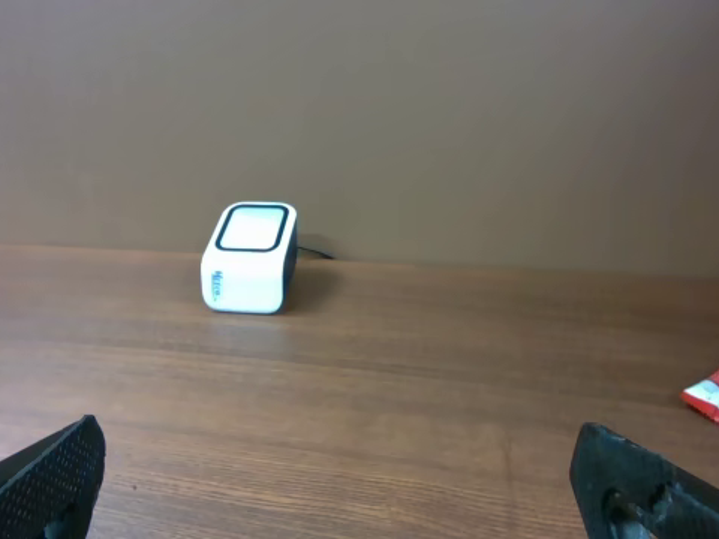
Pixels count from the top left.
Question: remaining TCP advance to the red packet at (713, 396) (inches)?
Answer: 9.0 inches

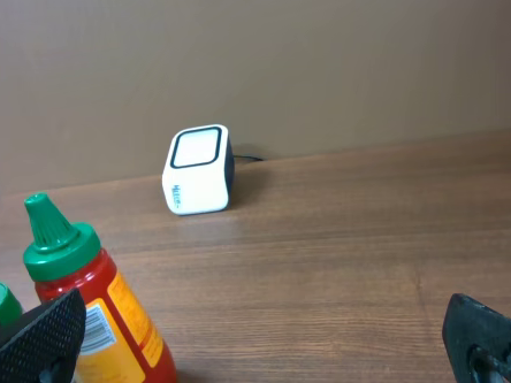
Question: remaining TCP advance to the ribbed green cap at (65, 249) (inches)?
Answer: 3.8 inches

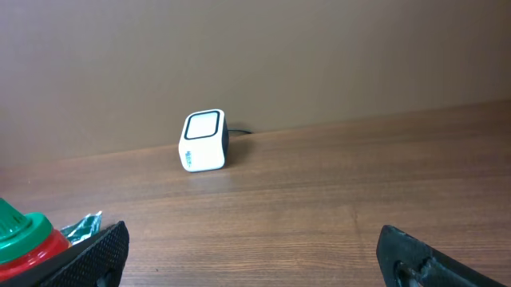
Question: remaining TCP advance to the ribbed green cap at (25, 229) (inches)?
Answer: 4.8 inches

